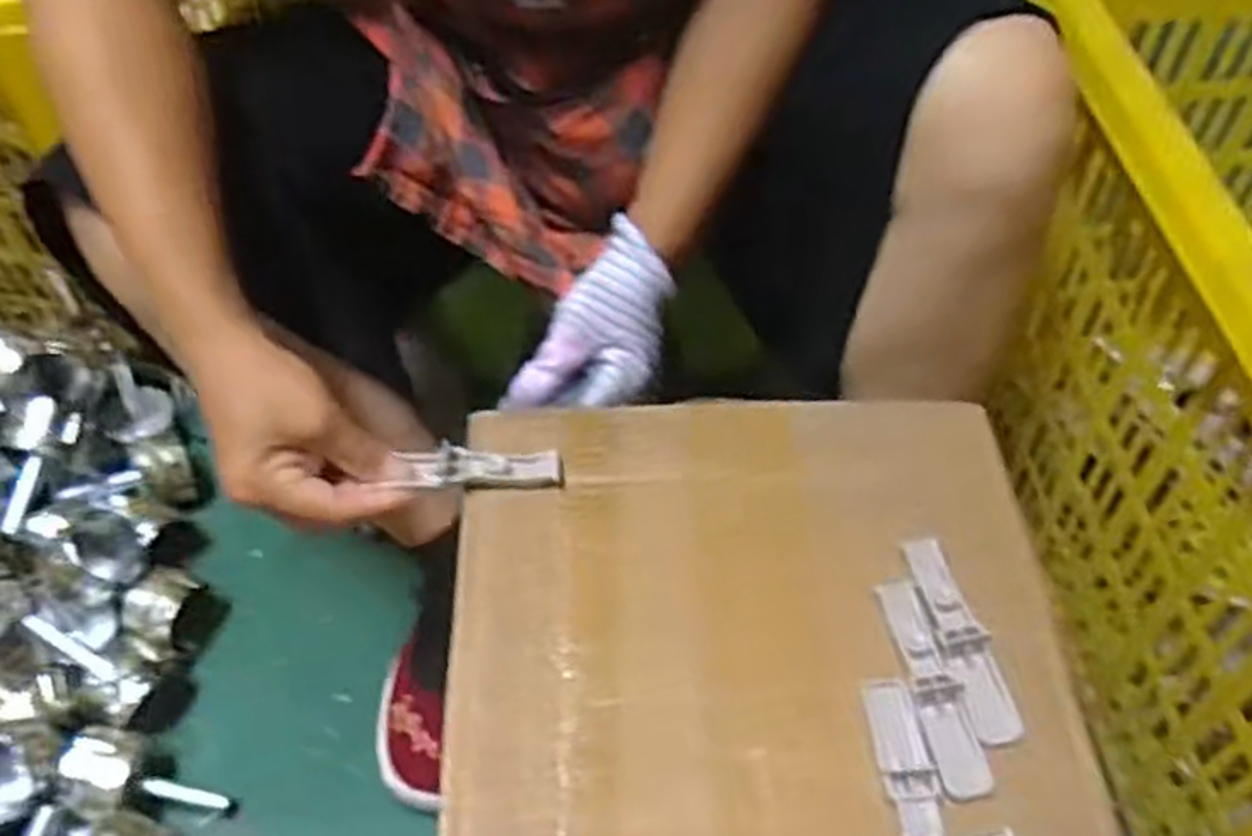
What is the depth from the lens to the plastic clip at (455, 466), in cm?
52.3
